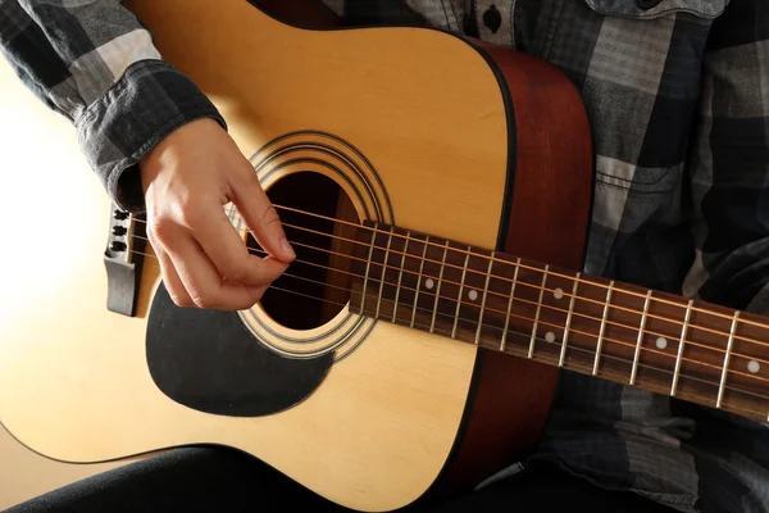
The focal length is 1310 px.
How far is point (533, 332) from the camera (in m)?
0.81
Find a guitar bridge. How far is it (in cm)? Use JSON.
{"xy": [123, 262], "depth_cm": 95.9}
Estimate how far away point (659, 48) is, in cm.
87.1
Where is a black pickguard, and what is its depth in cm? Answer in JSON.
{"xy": [223, 363], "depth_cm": 92.6}
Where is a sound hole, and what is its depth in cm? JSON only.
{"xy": [313, 252], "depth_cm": 93.4}
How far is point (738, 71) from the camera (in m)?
0.87
